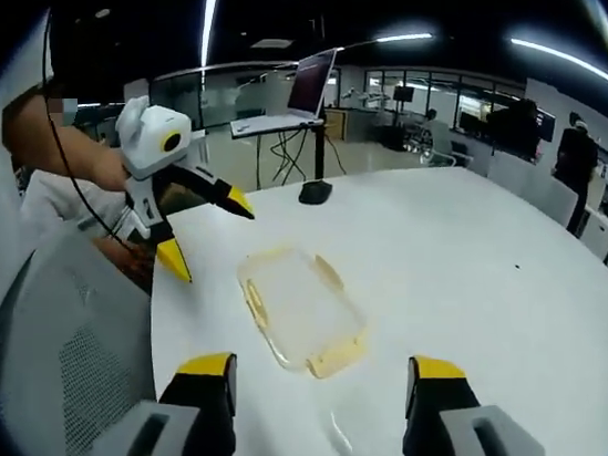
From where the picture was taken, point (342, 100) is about 4.59 m away.
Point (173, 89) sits 3.81 m from the camera.
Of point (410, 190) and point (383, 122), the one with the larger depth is point (383, 122).
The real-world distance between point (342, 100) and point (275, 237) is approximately 5.17 m.
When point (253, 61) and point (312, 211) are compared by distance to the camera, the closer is point (312, 211).
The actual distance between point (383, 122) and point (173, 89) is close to 4.49 m.
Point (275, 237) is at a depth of 0.39 m.
